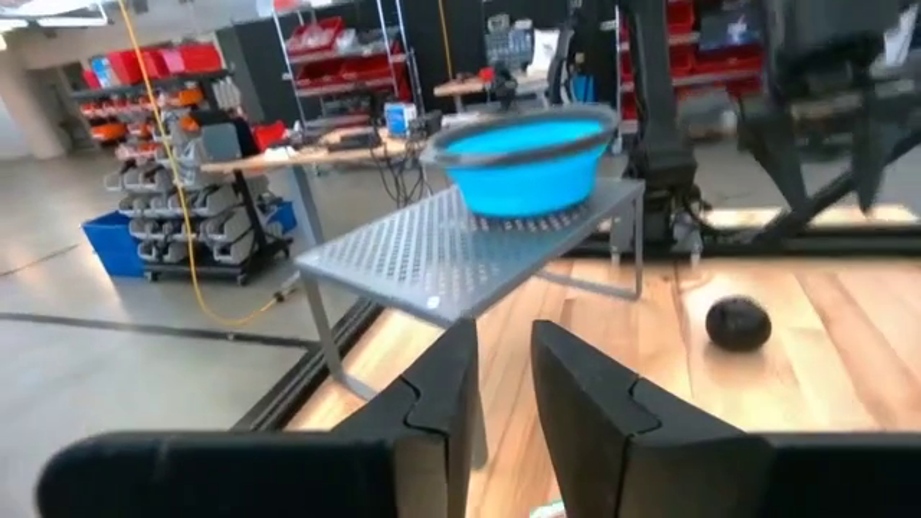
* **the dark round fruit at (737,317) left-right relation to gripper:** right
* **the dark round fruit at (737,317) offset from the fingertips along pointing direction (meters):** 0.323
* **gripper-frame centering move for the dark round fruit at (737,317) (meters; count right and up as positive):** (0.263, -0.154)
